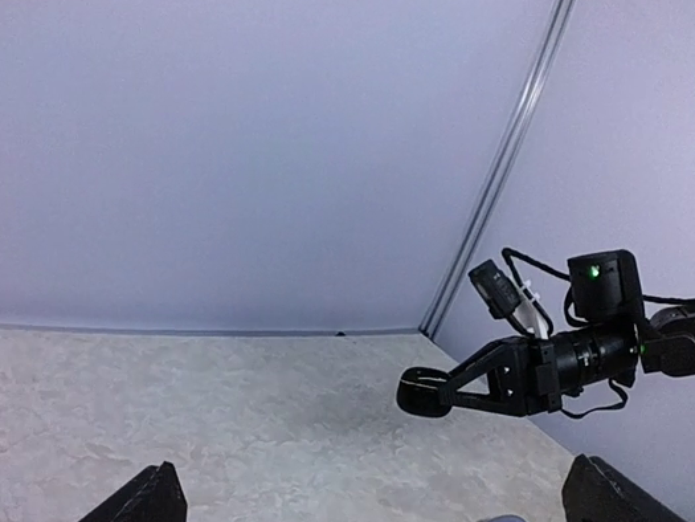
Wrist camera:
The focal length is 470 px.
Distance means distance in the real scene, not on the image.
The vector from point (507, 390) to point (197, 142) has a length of 45.6 cm.
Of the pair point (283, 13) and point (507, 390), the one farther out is point (283, 13).
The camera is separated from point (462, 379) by 39.3 cm.
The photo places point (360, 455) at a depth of 52.1 cm.
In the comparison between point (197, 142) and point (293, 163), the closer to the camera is point (197, 142).
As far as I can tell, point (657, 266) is 66.6 cm from the camera.
